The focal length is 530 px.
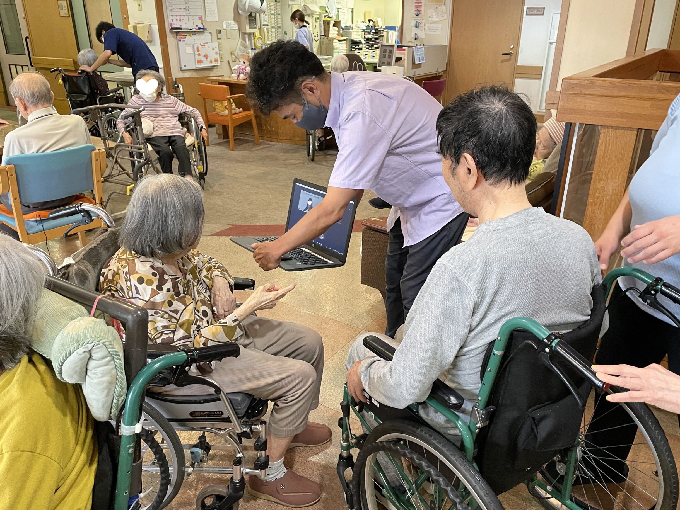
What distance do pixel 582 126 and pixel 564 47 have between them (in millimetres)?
2769

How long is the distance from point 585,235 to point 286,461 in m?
1.34

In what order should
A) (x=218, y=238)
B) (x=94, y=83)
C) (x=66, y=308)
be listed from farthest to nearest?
1. (x=94, y=83)
2. (x=218, y=238)
3. (x=66, y=308)

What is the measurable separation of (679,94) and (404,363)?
1087 millimetres

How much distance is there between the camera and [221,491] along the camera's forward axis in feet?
5.15

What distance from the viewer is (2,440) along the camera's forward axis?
34.7 inches

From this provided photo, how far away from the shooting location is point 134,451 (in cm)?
112

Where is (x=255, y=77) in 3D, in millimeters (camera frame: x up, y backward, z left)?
(566, -1678, 269)

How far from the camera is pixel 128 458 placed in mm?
1098

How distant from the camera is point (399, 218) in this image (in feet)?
6.74

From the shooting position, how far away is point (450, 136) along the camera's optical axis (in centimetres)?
115

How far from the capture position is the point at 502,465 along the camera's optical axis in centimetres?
116

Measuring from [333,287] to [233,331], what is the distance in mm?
1792

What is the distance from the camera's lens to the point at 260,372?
1550mm

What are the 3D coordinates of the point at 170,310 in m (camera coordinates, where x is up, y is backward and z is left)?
(-0.16, -1.48, 0.48)

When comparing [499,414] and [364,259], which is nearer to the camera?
[499,414]

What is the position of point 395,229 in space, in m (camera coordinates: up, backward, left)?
(0.10, -2.08, -0.22)

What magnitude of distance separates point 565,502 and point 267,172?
4.89m

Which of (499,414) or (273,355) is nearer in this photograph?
(499,414)

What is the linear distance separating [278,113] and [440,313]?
101 cm

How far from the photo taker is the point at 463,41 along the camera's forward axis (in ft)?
25.6

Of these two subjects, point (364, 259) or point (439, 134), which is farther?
point (364, 259)

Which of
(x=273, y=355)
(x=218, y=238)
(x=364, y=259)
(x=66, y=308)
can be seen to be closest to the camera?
(x=66, y=308)
